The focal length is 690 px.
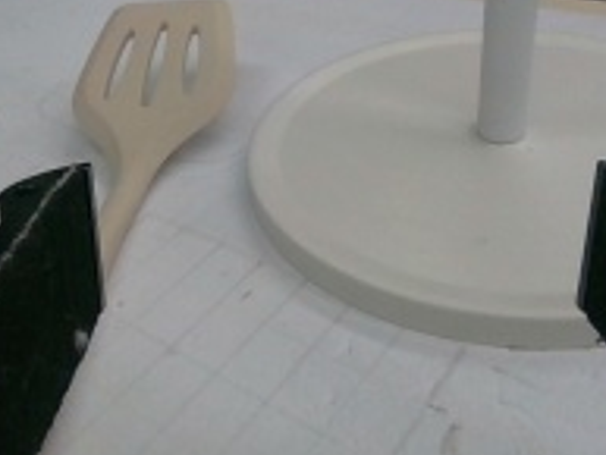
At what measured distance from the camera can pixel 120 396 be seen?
20.7 centimetres

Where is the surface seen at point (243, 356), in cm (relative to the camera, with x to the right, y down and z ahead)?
(-1.9, 4.0, 21.6)

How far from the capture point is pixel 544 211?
0.781ft

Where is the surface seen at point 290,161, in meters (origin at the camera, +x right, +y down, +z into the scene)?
(-0.005, -0.027, 0.277)

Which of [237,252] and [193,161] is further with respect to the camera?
[193,161]

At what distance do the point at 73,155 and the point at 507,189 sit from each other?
19.9 centimetres

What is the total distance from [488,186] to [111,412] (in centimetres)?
15.1

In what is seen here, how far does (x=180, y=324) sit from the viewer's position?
0.229m

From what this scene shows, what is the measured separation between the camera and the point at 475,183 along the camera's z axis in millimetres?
255

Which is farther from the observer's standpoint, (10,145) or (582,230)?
(10,145)

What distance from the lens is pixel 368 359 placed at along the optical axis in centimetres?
21.0

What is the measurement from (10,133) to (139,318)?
0.557ft

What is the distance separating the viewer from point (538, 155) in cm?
26.5

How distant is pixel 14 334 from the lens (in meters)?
0.074

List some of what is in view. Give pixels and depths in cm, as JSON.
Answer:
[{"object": "spatula", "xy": [146, 98], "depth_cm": 31.6}]

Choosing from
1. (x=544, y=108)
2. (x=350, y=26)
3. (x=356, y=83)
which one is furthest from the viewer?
(x=350, y=26)

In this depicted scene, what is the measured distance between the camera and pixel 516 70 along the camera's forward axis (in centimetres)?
25.4

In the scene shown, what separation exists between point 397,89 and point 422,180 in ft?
0.244
